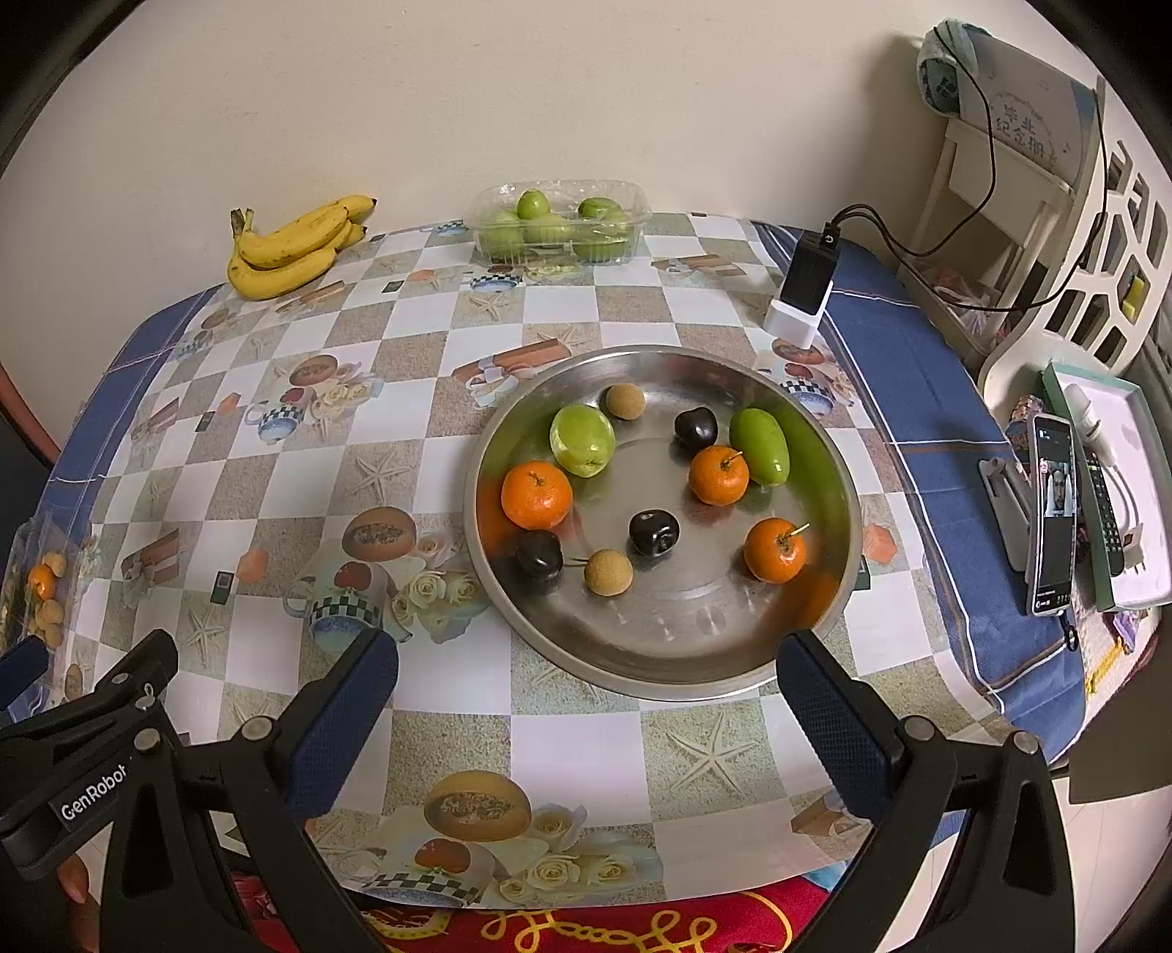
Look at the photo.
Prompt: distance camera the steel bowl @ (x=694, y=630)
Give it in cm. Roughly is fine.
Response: 24

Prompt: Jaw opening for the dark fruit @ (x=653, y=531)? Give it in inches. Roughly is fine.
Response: 1

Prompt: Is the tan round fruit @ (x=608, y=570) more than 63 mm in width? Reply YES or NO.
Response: NO

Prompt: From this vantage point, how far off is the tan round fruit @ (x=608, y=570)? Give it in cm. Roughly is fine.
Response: 24

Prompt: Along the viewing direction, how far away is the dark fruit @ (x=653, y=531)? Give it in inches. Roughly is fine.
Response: 10

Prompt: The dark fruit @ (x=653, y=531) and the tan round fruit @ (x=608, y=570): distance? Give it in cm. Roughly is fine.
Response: 3

